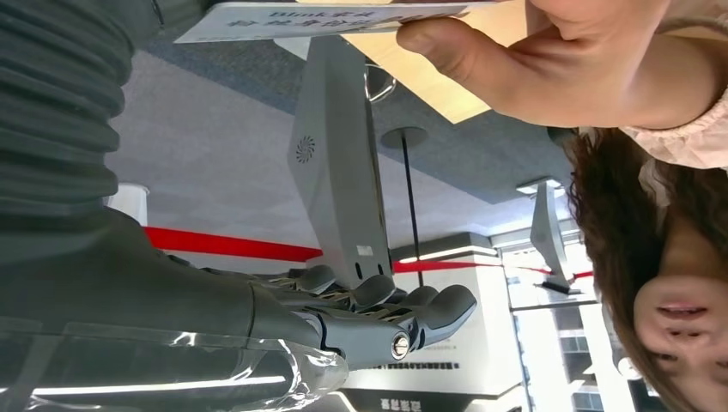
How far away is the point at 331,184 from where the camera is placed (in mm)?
1067

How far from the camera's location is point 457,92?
526mm

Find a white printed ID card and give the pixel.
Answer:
[326, 15]

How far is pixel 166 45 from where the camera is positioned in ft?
4.415

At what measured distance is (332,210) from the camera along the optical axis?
104.6cm
